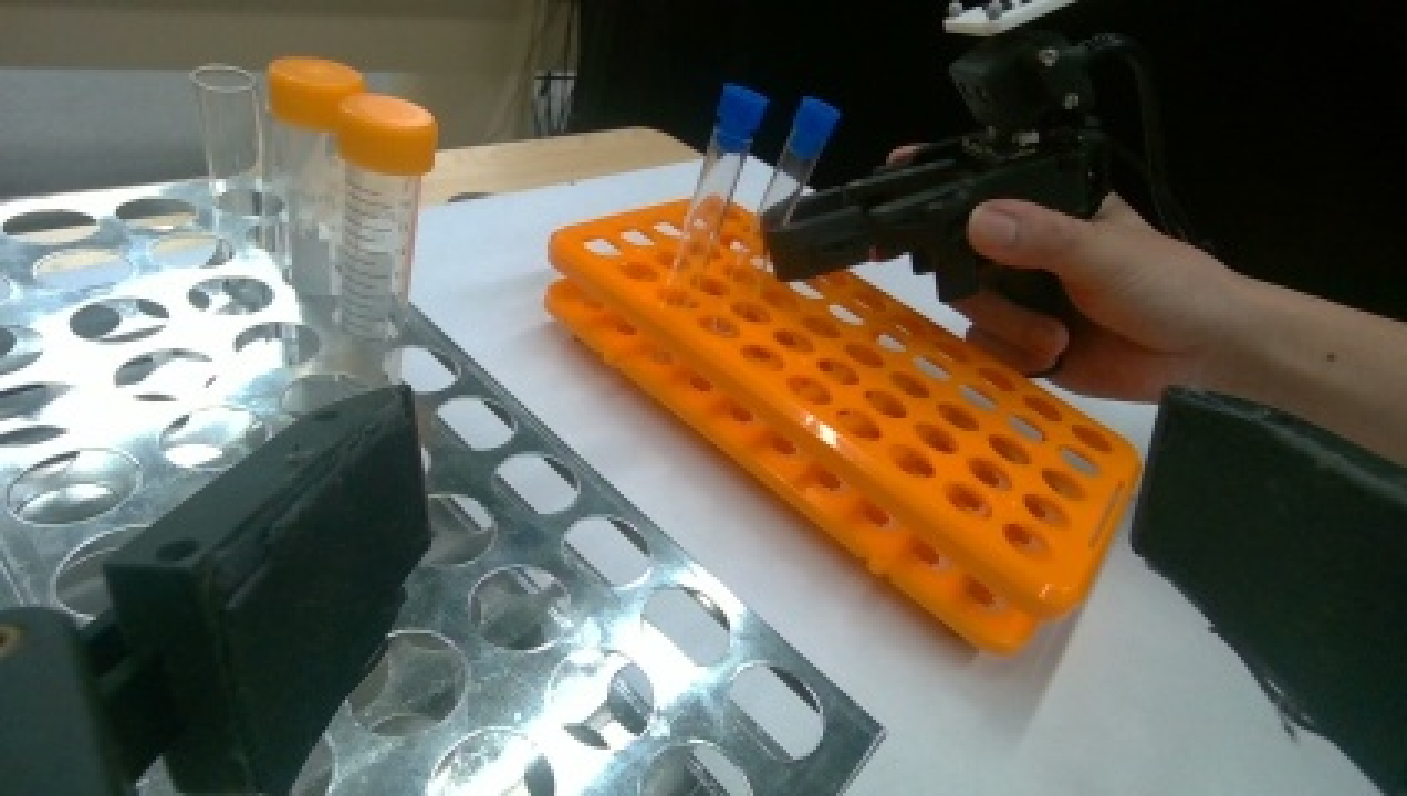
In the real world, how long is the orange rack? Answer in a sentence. I'd guess 24.0 centimetres.
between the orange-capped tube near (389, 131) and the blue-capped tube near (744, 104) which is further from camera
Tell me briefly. Farther: the blue-capped tube
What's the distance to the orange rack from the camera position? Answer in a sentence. It's about 25.1 centimetres away.
